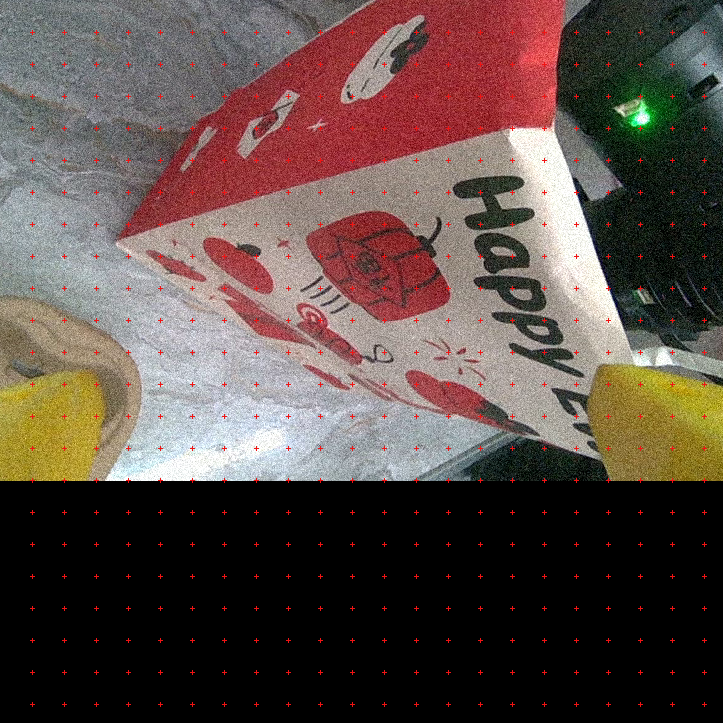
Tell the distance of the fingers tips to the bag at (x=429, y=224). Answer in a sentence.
The gap between the jaw tips and the bag at (x=429, y=224) is about 4.9 cm.
